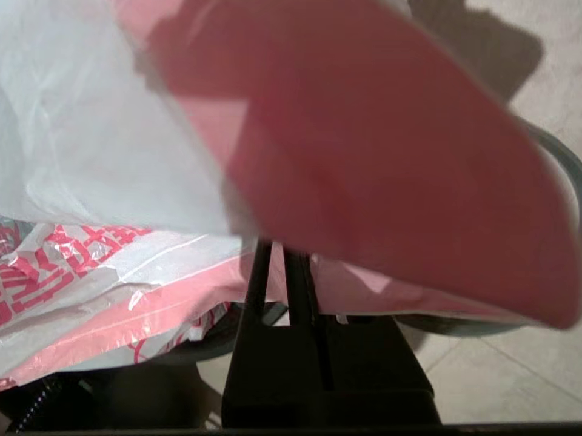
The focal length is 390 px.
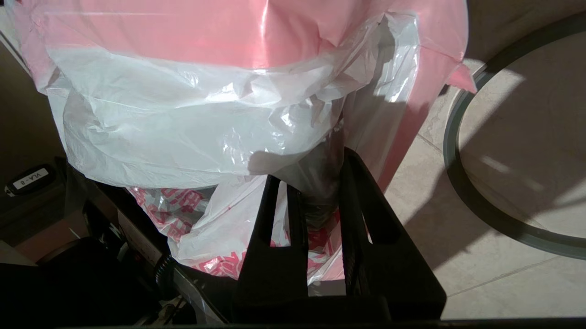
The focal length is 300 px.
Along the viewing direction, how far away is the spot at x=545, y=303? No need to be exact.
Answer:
about 40 cm
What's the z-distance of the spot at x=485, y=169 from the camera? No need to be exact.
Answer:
about 36 cm
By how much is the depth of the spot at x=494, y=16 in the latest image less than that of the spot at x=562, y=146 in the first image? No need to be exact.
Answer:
9 cm
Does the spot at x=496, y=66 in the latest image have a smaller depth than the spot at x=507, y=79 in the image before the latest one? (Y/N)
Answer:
Y
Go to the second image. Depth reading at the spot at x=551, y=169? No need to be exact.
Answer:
about 32 cm
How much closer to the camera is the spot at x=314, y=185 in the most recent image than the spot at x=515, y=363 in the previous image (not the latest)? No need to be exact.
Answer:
37 cm
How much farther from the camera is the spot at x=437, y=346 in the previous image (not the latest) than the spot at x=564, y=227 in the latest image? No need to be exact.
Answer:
16 cm
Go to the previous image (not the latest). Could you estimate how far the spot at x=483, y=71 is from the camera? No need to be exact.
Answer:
about 38 cm
